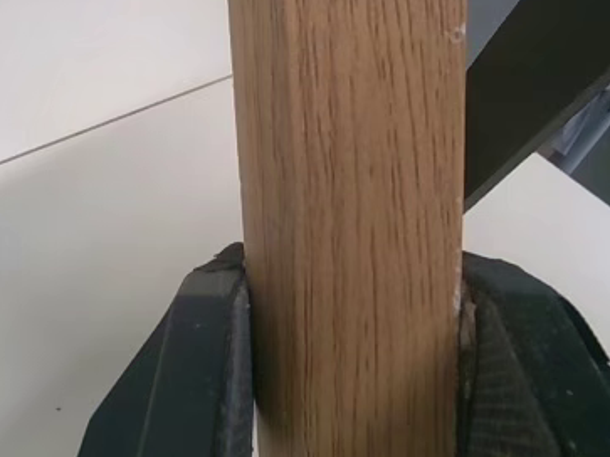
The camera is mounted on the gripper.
How far off is point (362,210) from whoever took this picture?
8.1 cm

Estimate the distance between the camera and point (261,207).
8.6 cm

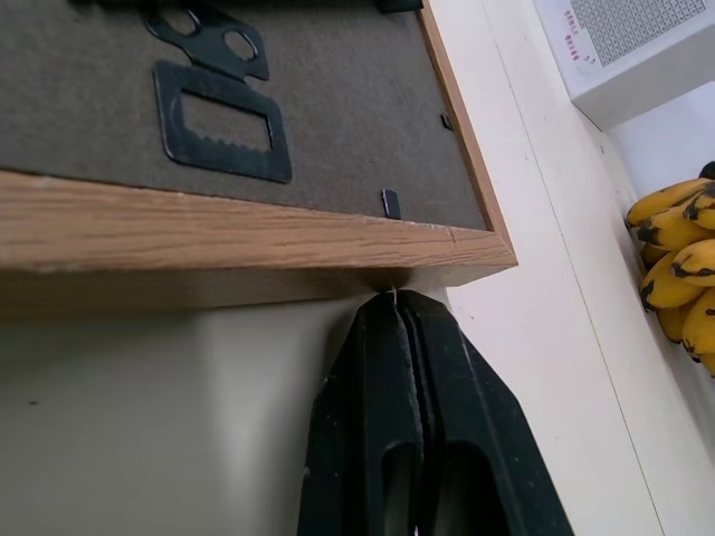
How far off is point (337,255) from whoever took this picture?
6.9 cm

Estimate the distance between the camera and point (608,66).
38.9 cm

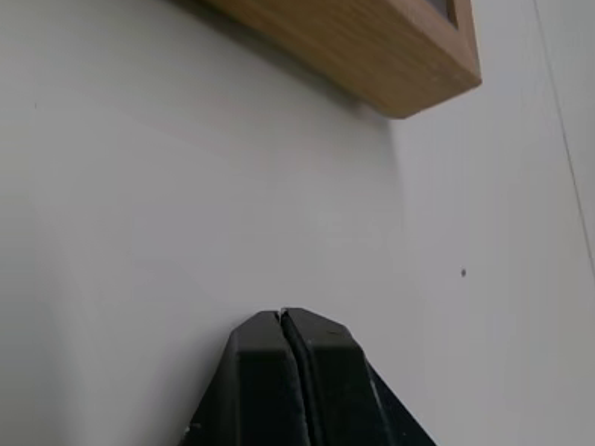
How far off is point (293,175) from whoever took this picture?
12.1 cm

Estimate the distance between the camera and point (97,269).
8.1 cm

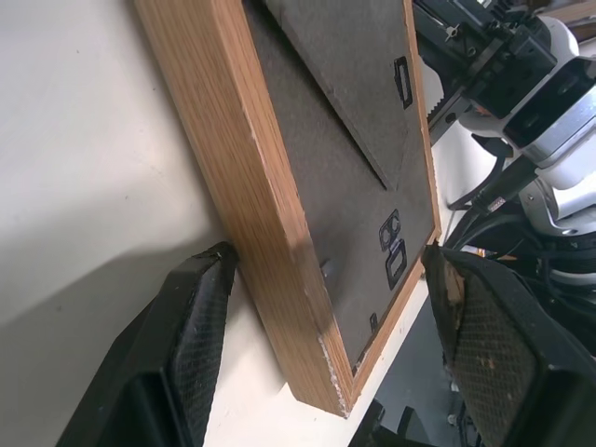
How far off is point (14,356) from whoever took this picture?
6.9 cm

Estimate the distance between the camera and point (249,45).
8.2 cm

